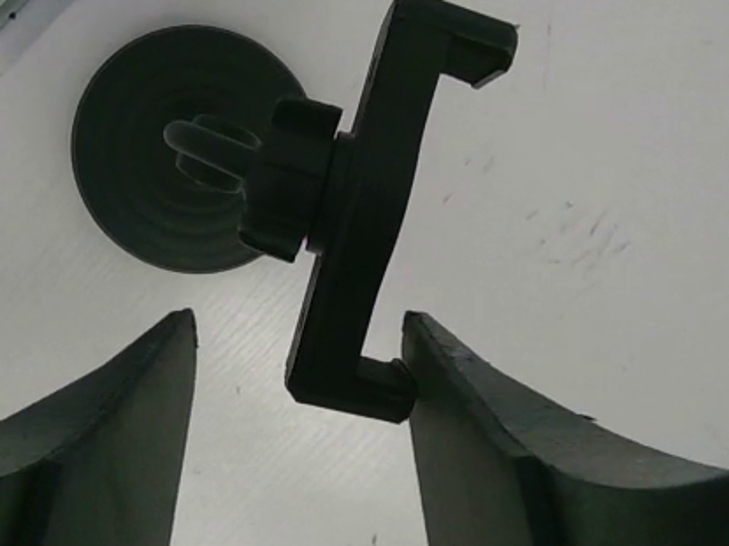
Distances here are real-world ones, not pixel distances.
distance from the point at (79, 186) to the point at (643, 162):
28.9 centimeters.
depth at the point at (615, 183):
37.7 centimeters.
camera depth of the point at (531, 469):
7.0 centimeters.
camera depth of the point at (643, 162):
38.0 centimeters.
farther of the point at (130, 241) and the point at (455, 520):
The point at (130, 241).
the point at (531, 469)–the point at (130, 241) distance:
26.8 centimeters.
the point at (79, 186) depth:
29.7 centimeters.
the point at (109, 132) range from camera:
29.3 centimeters.
